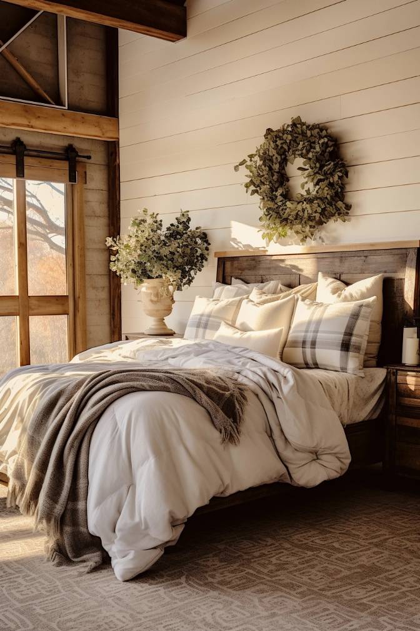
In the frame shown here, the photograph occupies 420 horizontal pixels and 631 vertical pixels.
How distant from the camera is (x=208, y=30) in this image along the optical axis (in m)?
5.62

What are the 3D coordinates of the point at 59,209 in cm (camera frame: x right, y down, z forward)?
(-140, -98, 634)

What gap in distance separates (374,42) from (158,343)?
2411 millimetres

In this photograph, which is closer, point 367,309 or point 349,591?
point 349,591

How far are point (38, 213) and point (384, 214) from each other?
127 inches

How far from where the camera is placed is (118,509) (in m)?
2.78

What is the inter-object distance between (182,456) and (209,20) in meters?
4.09

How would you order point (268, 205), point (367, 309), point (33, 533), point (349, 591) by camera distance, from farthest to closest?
1. point (268, 205)
2. point (367, 309)
3. point (33, 533)
4. point (349, 591)

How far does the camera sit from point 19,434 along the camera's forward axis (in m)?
3.32

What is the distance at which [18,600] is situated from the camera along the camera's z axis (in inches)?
100.0

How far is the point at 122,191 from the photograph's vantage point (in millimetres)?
6562

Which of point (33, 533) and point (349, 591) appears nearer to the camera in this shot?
point (349, 591)

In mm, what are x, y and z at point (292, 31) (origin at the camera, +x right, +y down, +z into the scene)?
(591, -2040, 4918)

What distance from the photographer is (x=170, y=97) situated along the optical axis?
19.7 ft

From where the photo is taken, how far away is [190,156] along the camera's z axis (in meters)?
5.85

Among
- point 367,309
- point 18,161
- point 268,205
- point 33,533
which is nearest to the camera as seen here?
point 33,533

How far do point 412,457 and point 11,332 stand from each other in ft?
12.3

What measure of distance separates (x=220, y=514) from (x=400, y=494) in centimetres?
109

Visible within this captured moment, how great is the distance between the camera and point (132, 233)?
18.4ft

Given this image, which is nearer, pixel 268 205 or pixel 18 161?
pixel 268 205

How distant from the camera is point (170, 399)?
2971mm

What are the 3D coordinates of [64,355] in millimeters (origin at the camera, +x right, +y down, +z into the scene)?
(-1372, 376, 6430)

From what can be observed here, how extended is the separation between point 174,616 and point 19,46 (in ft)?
17.1
